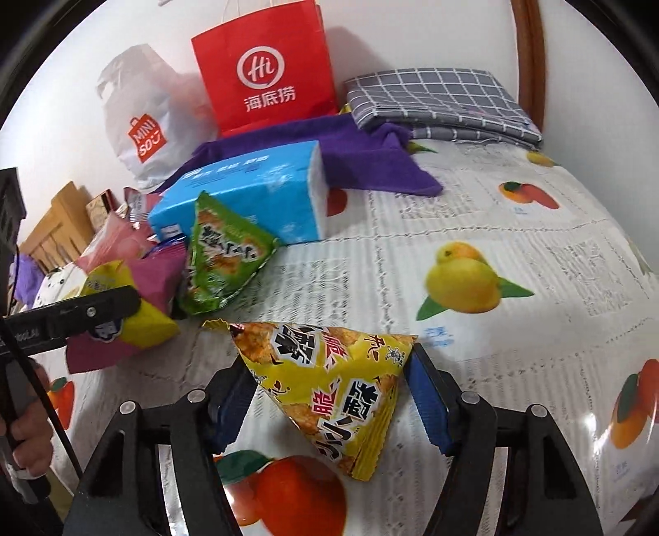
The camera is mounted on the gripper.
depth to pixel <294, 461> - 9.6 cm
pixel <349, 351> range from camera - 8.9 cm
pixel <133, 329> depth - 12.2 cm
pixel <226, 145> distance to camera - 40.1 cm
pixel <230, 446> distance from pixel <349, 351> - 8.5 cm
depth at pixel <230, 446> - 10.2 cm
